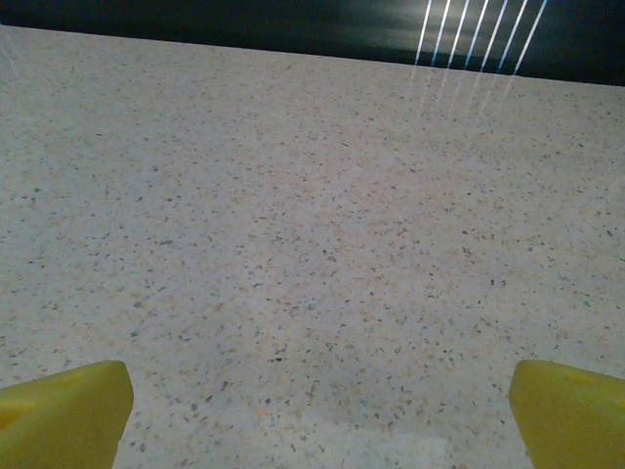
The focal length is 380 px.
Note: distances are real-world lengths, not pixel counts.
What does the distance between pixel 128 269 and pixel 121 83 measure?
232mm

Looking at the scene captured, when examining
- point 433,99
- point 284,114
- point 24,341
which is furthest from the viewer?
point 433,99

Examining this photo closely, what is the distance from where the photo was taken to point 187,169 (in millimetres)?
281

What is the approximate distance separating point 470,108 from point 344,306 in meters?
0.250

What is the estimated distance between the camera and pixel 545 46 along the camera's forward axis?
403 millimetres

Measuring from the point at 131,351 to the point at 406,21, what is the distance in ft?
1.334

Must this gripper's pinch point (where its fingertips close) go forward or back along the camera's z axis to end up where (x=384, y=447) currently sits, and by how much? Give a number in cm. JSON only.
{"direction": "forward", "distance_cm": 6.9}

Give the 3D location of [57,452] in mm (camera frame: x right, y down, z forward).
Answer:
(-47, 40, 70)

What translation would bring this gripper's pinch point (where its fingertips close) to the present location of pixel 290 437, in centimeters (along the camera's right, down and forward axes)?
(-1.1, 5.1, 7.1)

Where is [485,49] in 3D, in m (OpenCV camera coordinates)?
(0.188, -0.206, 0.413)

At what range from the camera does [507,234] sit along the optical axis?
0.814ft

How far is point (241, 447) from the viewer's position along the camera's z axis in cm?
16.1

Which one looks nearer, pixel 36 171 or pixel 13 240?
pixel 13 240

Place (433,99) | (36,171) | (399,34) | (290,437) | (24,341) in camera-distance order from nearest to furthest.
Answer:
(290,437)
(24,341)
(36,171)
(433,99)
(399,34)

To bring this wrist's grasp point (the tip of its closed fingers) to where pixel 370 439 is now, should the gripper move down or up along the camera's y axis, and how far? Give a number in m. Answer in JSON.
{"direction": "down", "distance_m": 0.052}

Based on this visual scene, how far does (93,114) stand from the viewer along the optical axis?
1.064 feet

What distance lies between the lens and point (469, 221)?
0.837ft

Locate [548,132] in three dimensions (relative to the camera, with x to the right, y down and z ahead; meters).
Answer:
(0.205, -0.093, 0.332)

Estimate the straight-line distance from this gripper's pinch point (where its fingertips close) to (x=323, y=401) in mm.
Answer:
91

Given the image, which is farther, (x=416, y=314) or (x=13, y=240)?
(x=13, y=240)

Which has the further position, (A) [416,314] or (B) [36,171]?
(B) [36,171]

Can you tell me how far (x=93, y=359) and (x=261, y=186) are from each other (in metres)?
0.147

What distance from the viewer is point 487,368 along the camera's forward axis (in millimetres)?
187

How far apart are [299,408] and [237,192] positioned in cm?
15.1

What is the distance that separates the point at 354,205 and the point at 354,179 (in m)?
0.028

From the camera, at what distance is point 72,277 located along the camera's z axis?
21.4cm

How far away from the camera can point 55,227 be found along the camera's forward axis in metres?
0.239
